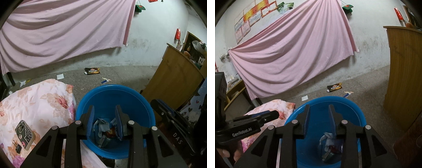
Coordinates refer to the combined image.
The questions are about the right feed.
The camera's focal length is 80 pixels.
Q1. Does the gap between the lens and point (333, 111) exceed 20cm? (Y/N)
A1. N

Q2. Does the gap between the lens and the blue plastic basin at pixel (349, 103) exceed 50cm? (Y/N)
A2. N

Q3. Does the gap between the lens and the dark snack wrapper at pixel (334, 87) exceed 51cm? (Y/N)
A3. Y

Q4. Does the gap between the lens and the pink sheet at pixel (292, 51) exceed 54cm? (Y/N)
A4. Y

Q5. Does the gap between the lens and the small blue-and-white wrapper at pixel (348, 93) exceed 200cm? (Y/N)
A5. N

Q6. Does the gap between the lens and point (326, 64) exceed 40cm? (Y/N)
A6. Y

